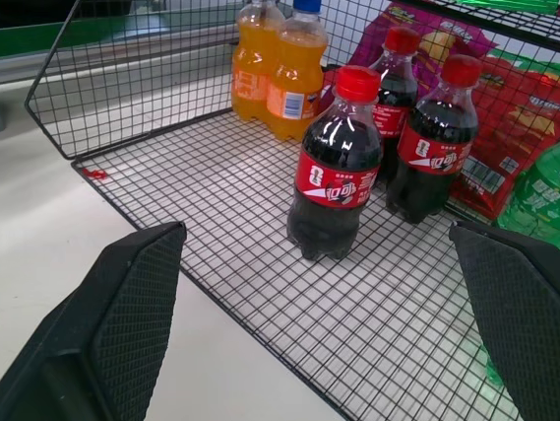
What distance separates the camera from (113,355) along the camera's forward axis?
2.48 inches

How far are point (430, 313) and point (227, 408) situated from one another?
0.173 m

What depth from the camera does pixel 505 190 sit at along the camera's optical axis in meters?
0.413

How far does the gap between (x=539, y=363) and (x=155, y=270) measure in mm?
75

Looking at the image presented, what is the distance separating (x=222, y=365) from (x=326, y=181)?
0.145m

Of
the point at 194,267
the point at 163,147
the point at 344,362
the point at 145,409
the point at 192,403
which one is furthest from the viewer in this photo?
the point at 163,147

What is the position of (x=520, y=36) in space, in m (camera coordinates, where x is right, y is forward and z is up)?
(0.117, 0.188, 0.085)

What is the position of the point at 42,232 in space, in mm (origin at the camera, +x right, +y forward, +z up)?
(-196, 318, -18)

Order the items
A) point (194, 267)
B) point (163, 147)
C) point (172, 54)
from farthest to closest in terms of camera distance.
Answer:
point (172, 54), point (163, 147), point (194, 267)

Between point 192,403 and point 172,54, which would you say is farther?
point 172,54

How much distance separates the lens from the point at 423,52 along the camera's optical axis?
17.01 inches

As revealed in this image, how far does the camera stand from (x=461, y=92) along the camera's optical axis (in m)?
0.323

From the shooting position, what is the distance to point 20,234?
313mm

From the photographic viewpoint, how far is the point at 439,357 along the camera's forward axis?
274mm

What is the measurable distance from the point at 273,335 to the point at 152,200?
0.178m

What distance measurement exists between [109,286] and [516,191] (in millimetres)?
353

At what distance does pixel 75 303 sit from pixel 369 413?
8.79 inches

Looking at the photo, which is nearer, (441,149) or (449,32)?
(441,149)

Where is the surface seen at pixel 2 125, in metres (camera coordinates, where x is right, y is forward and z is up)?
(-0.302, 0.420, 0.092)

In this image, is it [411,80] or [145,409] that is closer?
[145,409]

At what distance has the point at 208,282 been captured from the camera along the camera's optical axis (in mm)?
299

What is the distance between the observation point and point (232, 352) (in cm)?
25.6

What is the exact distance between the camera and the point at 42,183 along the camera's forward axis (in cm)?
36.4
